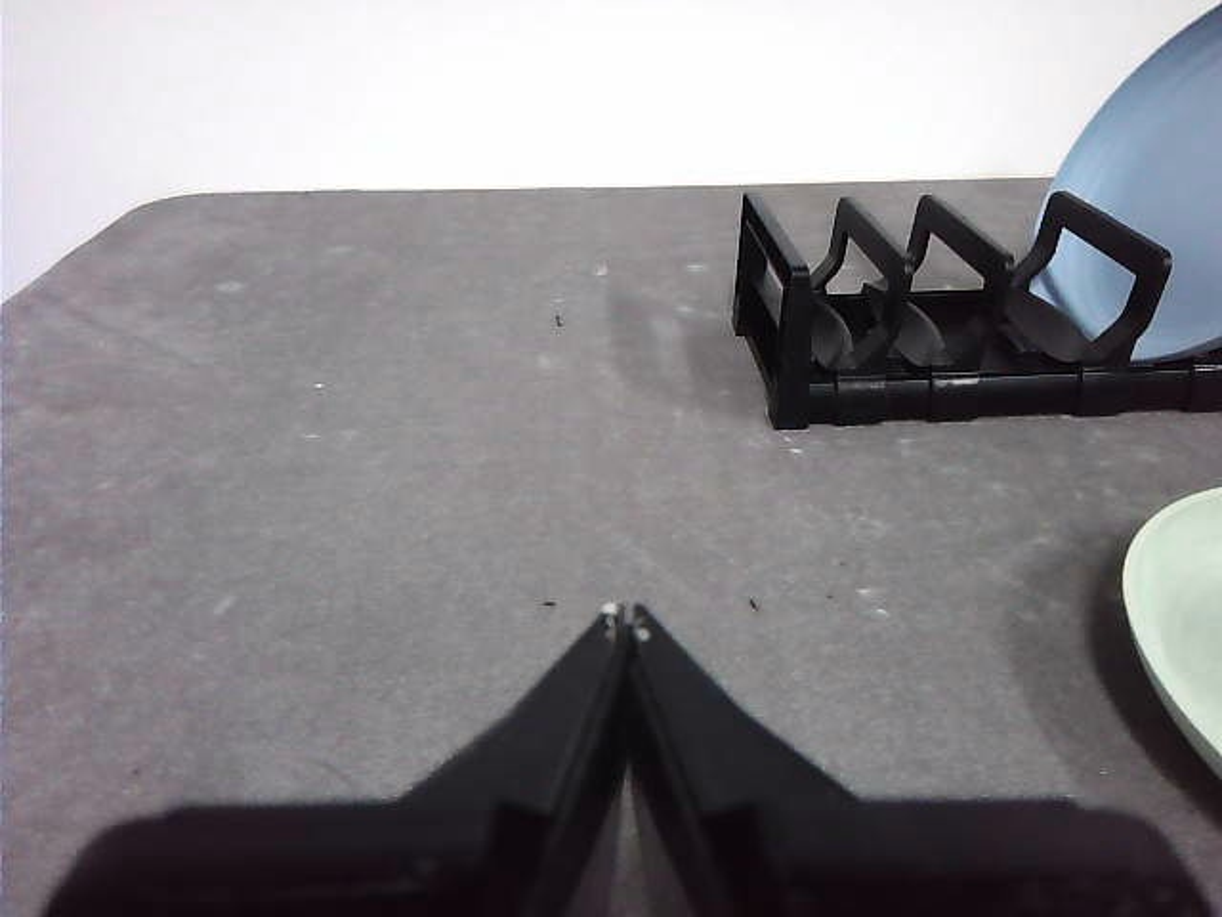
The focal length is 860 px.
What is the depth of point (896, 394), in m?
0.405
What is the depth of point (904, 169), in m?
0.760
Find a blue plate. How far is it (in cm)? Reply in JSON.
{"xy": [1142, 161], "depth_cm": 47.1}
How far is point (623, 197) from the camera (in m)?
0.716
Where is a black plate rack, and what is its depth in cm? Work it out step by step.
Position in the image: (888, 352)
Edges: (734, 311), (1156, 309)
Apparent size = √((1156 - 734)² + (311 - 309)²) = 422 px
Actual size ≈ 20.4 cm
Depth = focal length · actual size / apparent size = 860 · 20.4 / 422 = 41.6 cm
